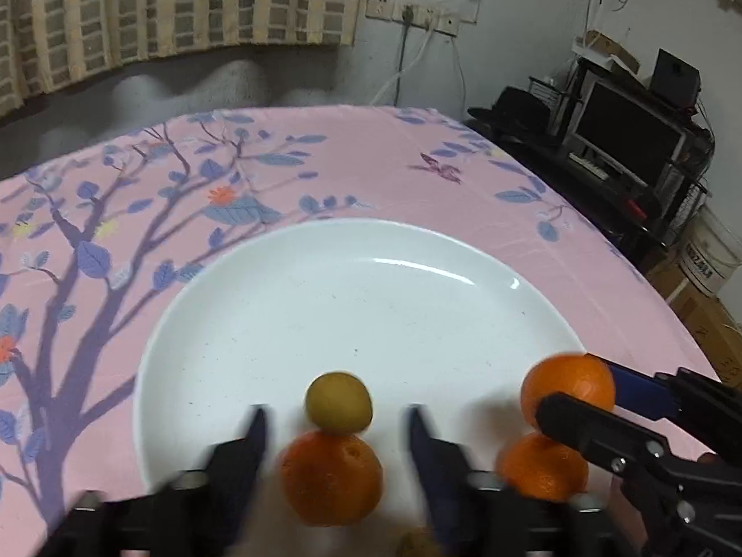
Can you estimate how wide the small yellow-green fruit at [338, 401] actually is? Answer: 0.024 meters
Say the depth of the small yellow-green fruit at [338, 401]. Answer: 0.120 meters
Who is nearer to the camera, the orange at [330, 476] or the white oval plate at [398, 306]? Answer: the orange
